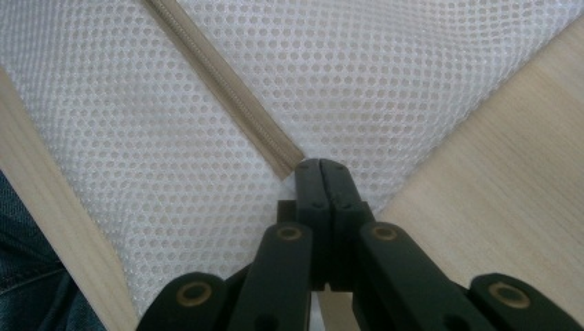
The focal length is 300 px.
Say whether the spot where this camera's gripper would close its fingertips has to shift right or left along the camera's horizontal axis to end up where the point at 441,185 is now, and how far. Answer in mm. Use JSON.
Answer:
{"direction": "right", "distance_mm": 50}

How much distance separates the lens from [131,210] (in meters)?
0.093

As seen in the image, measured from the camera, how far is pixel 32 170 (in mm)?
127

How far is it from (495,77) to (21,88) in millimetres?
199

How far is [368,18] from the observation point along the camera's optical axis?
12.4 centimetres

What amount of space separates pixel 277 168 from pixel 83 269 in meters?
0.087

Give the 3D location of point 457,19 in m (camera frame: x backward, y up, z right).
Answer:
(-0.130, 0.063, 0.073)

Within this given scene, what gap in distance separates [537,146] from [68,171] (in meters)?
0.184

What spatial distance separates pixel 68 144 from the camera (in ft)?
0.374

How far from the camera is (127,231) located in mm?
92

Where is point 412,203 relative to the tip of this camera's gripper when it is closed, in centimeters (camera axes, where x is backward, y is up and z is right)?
(-0.2, -0.8, 3.8)

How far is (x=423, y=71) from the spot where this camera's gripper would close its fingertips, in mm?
59

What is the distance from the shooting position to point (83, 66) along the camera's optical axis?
118 millimetres

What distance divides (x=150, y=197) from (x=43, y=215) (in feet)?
0.216

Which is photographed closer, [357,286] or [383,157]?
[357,286]

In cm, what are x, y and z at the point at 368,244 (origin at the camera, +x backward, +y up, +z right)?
(-6.2, -1.6, 1.6)

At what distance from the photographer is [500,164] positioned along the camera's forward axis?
0.386ft

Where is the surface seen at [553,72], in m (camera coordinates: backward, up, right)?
(-0.123, 0.038, 0.108)

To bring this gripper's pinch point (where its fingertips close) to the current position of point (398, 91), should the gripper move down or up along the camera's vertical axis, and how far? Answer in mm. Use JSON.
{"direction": "up", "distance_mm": 33}

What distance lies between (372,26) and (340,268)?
0.311 feet

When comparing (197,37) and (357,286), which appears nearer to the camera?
(357,286)

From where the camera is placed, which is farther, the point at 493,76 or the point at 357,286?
the point at 493,76

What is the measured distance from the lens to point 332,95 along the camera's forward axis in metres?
0.097

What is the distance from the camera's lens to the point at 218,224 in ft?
0.300

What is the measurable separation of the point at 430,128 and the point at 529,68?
56 mm
